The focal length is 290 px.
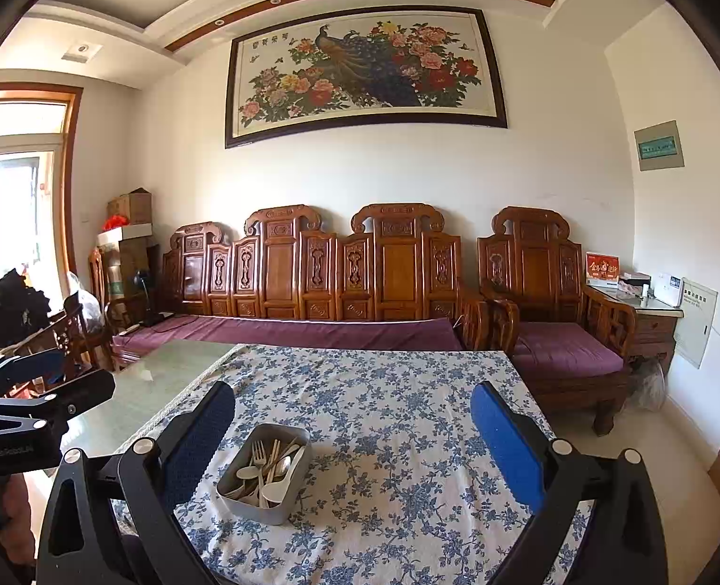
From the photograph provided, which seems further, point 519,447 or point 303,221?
point 303,221

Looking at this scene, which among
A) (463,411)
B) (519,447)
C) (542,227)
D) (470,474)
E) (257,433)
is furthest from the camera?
(542,227)

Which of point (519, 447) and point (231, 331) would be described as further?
point (231, 331)

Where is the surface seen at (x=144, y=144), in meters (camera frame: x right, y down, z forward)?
(-1.851, -1.318, 1.776)

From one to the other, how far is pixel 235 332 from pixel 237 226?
29.39 inches

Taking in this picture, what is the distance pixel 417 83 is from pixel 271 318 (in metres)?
1.716

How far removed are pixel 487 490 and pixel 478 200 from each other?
4.955ft

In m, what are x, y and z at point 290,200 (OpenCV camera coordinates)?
(-0.428, -0.573, 1.720)

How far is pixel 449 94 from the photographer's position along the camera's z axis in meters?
1.390

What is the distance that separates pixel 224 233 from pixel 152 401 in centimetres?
143.0

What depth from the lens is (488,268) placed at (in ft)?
4.994

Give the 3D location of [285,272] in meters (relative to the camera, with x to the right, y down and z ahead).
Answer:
(-0.449, -0.120, 1.721)

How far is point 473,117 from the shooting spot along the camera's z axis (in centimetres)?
140.5

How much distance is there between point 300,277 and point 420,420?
4.101 ft

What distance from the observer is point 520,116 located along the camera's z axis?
1.351 m

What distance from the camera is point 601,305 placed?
1156mm

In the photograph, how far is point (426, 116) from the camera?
4.773ft

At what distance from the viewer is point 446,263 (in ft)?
5.121

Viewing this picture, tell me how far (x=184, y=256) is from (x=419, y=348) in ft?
5.748

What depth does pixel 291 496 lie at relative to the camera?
0.384m

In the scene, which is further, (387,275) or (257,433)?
(387,275)

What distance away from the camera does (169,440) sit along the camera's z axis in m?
0.067

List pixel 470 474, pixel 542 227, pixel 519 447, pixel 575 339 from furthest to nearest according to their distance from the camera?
pixel 542 227, pixel 575 339, pixel 470 474, pixel 519 447
